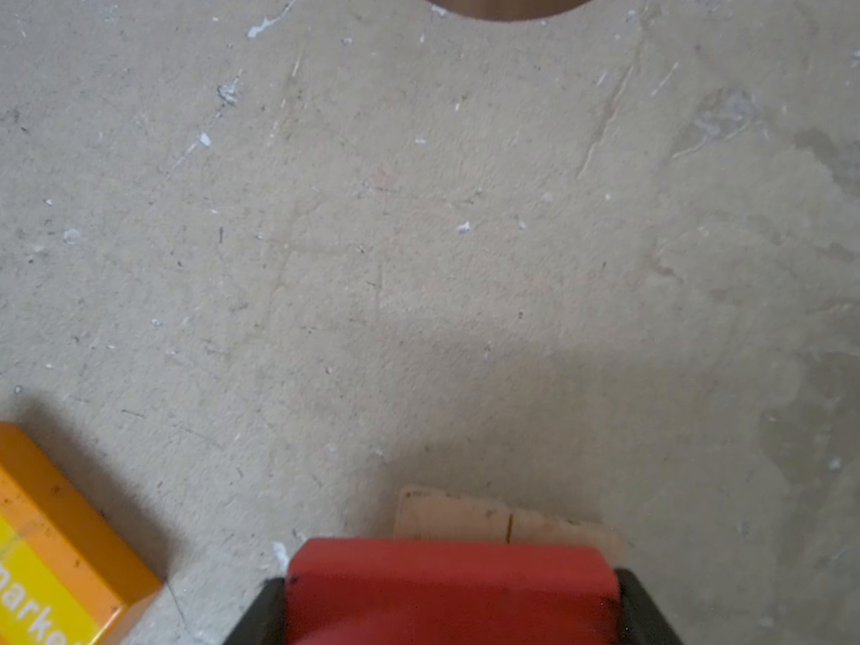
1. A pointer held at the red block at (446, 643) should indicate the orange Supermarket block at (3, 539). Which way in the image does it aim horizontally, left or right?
left
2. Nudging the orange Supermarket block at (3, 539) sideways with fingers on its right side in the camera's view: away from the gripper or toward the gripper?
away from the gripper
